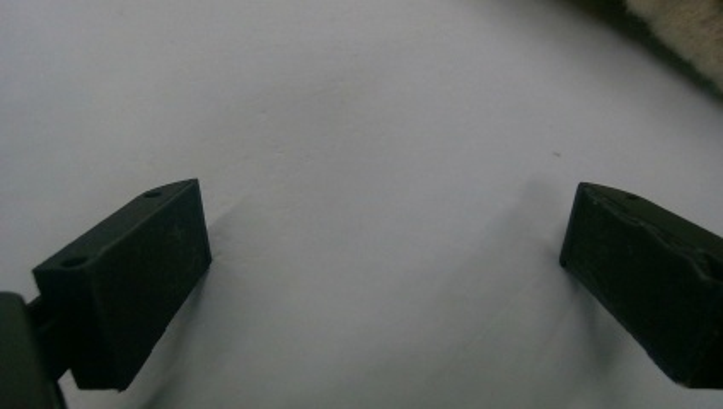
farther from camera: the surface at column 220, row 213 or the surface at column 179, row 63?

The surface at column 179, row 63.

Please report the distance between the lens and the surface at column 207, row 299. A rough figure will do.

9 cm.

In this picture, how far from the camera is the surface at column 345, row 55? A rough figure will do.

13 cm.

